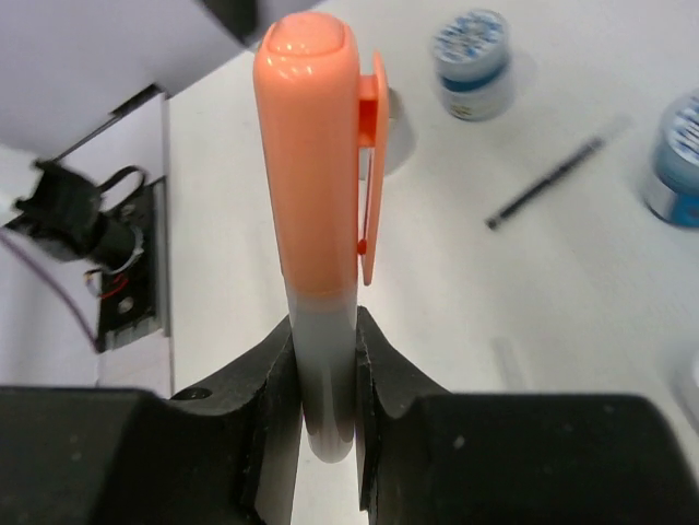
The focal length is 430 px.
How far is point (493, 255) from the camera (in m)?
0.350
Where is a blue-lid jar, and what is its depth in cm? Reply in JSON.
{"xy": [472, 46], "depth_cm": 35.7}
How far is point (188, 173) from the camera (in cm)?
57.2
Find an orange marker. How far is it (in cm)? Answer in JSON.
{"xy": [321, 109], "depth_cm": 5.3}
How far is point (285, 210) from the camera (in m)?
0.064
